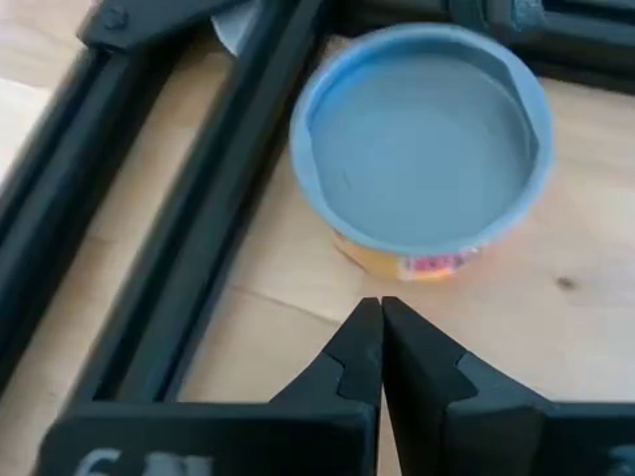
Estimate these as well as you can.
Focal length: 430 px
Q1. Can I get the width of the small grey-topped metal can at x=421, y=120? Round it. Answer in a sentence.
A1. A gripper closing on the small grey-topped metal can at x=421, y=120 needs an opening of about 0.06 meters.

Q2. What is the depth value of the small grey-topped metal can at x=421, y=120? Round it. Answer in a sentence.
A2. Measured from the camera, the small grey-topped metal can at x=421, y=120 is 0.11 meters away.

